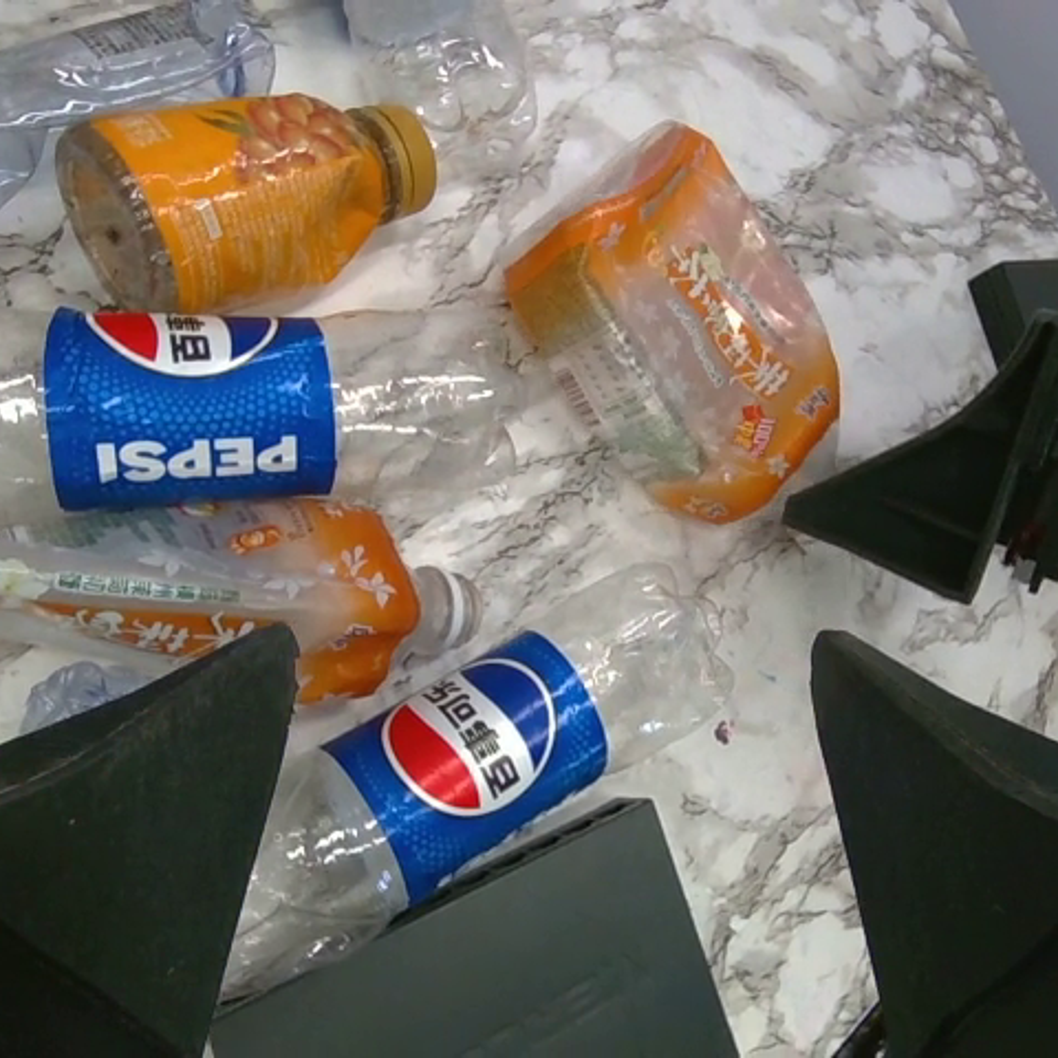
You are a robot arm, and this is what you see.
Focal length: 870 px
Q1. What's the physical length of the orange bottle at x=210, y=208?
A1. about 122mm

